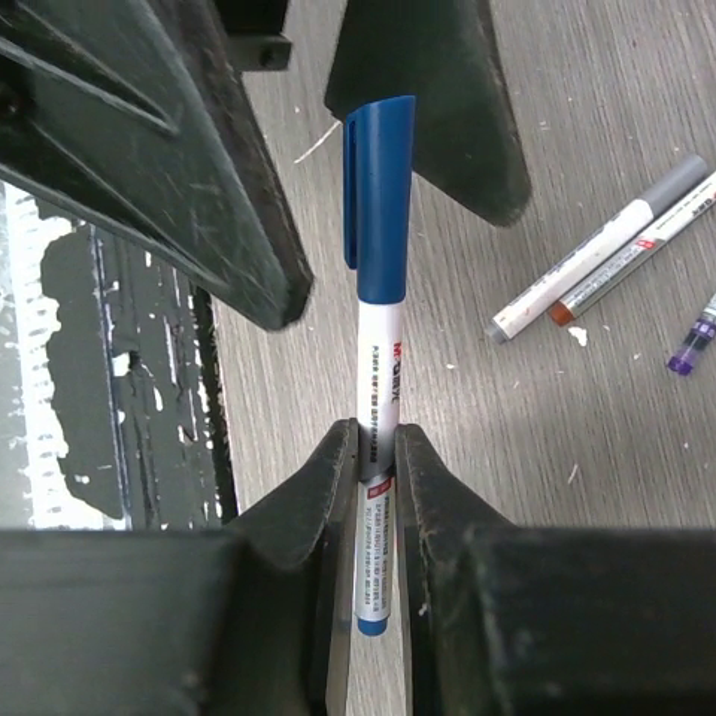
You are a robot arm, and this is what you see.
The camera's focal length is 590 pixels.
A gripper closing on the blue cap at x=379, y=127 needs an opening of about 14 mm.
The white pen at x=531, y=305 and the blue cap at x=379, y=127 are 177 mm apart.
Along the camera's viewing axis, the white pen at x=531, y=305 is 274 mm out.
The blue cap at x=379, y=127 appears at a camera distance of 112 mm.
The length of the blue cap at x=379, y=127 is about 40 mm.
